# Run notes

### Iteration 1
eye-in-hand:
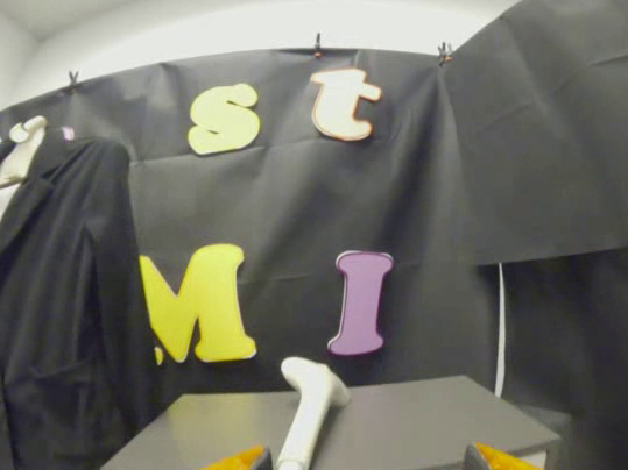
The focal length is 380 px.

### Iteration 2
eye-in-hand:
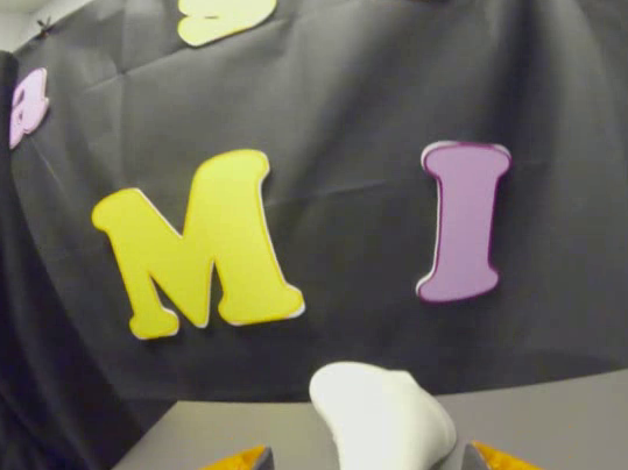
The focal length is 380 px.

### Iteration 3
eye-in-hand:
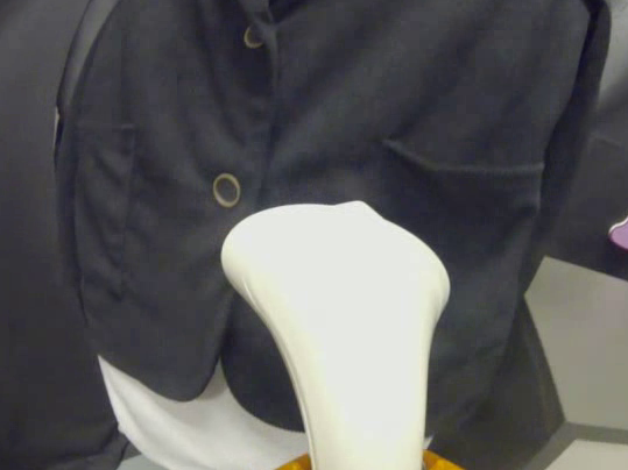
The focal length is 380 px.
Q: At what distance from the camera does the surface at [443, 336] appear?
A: The camera is 242 mm from the surface at [443, 336].
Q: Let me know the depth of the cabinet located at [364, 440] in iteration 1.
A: Approximately 370 mm.
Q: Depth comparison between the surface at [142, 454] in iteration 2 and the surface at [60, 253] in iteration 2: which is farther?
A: The surface at [60, 253] in iteration 2 is further away.
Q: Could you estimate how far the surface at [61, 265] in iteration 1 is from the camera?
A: Looks like 434 mm.
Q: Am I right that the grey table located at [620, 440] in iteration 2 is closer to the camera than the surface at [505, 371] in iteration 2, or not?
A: yes
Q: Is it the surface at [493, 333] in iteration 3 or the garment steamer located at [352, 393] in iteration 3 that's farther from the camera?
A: It's the surface at [493, 333] in iteration 3.
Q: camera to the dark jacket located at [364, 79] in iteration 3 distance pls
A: Approximately 218 mm.
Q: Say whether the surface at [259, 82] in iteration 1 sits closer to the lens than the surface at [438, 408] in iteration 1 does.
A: no
